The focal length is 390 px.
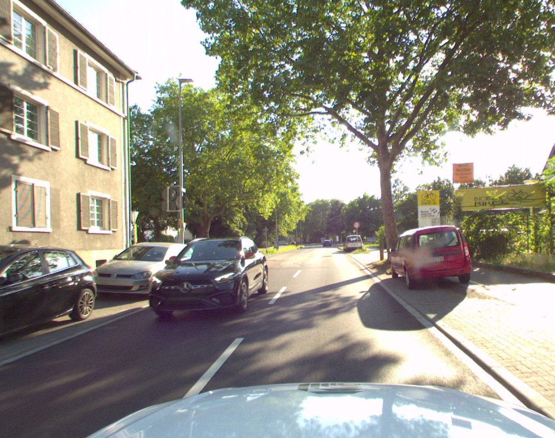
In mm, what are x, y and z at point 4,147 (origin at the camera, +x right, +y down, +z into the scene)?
(-8125, -2100, 12948)

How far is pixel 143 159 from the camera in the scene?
40.3m

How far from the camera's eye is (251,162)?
42.7 m

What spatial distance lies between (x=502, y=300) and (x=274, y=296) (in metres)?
5.28

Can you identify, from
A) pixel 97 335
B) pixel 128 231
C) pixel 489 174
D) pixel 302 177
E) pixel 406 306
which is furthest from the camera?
pixel 489 174

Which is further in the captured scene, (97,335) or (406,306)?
(406,306)

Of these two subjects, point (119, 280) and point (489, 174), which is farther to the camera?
point (489, 174)

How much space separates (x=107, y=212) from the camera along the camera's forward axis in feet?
59.8

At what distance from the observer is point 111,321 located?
8.20 m

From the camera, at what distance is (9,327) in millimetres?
6304

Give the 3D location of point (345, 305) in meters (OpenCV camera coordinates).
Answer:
(1.52, 1.86, 8.21)

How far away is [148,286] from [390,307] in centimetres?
633

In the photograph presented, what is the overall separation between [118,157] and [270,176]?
2646 cm

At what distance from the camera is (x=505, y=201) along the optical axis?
1703 centimetres

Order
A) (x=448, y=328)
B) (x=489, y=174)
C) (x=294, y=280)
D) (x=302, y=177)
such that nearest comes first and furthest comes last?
(x=448, y=328) < (x=294, y=280) < (x=302, y=177) < (x=489, y=174)

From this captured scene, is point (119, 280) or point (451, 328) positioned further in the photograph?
point (119, 280)

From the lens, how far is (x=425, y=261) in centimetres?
966

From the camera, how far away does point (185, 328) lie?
22.9 ft

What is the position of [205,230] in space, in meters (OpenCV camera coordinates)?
(-8.20, 1.48, 47.54)

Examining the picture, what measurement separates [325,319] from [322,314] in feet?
1.29

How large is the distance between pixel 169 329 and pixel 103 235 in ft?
40.6

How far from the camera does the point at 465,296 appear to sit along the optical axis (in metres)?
8.23

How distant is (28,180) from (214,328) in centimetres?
1040
